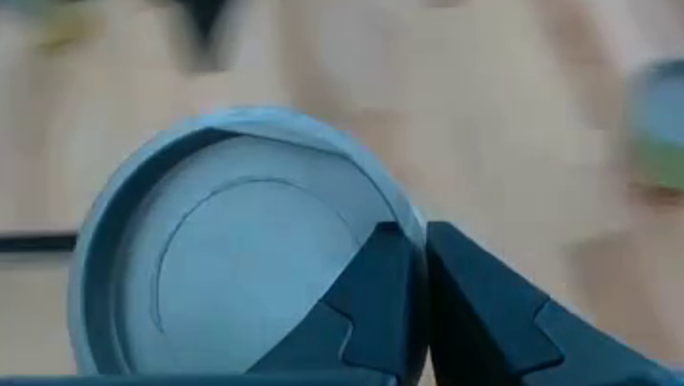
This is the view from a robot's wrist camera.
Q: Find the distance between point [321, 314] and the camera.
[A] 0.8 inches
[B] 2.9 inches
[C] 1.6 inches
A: B
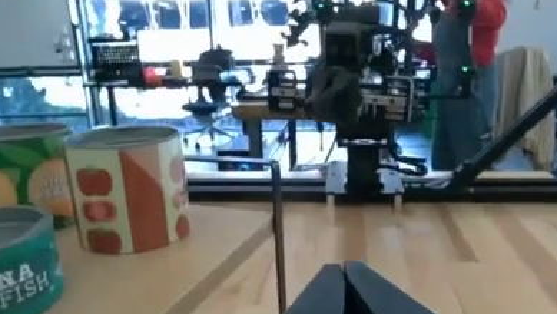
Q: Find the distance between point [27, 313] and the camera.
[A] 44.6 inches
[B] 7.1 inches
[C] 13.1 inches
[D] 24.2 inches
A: B
